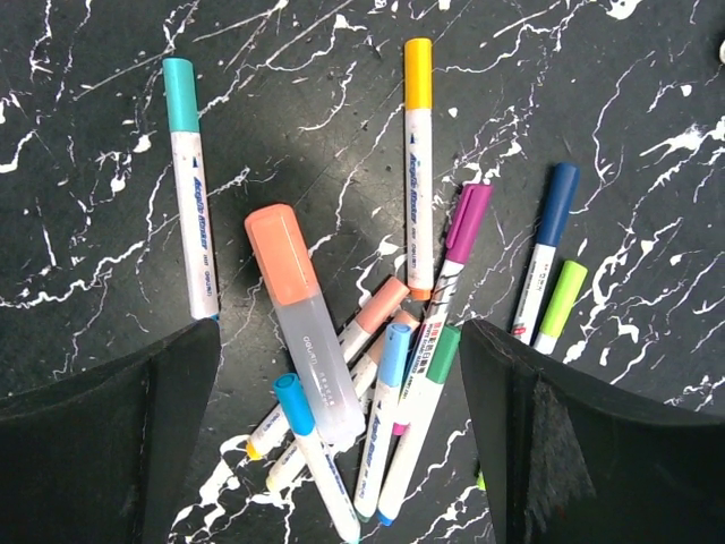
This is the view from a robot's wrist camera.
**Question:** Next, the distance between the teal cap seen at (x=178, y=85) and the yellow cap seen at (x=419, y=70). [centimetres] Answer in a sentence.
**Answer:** The vector from the teal cap seen at (x=178, y=85) to the yellow cap seen at (x=419, y=70) has a length of 10.6 centimetres.

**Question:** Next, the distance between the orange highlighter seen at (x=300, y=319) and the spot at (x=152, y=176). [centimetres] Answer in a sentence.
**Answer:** The vector from the orange highlighter seen at (x=300, y=319) to the spot at (x=152, y=176) has a length of 9.6 centimetres.

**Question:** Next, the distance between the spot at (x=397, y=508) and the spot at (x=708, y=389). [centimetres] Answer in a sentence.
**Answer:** The vector from the spot at (x=397, y=508) to the spot at (x=708, y=389) has a length of 20.7 centimetres.

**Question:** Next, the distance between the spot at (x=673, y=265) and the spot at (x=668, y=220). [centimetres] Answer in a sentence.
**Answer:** The vector from the spot at (x=673, y=265) to the spot at (x=668, y=220) has a length of 2.7 centimetres.

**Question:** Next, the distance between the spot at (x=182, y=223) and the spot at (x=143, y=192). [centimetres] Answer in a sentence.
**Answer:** The vector from the spot at (x=182, y=223) to the spot at (x=143, y=192) has a length of 2.5 centimetres.

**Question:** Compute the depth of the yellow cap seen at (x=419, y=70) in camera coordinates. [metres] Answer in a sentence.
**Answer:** The estimated depth of the yellow cap seen at (x=419, y=70) from the camera is 0.201 metres.

